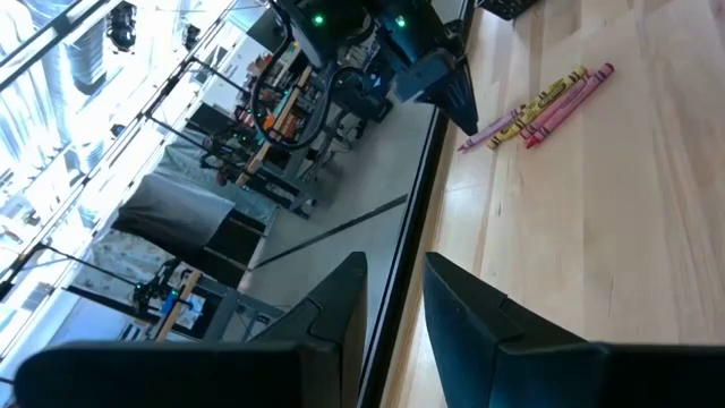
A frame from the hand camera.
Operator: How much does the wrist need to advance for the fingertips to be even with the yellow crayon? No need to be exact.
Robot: around 11 in
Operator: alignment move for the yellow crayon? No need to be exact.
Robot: right by 6 in, up by 1 in
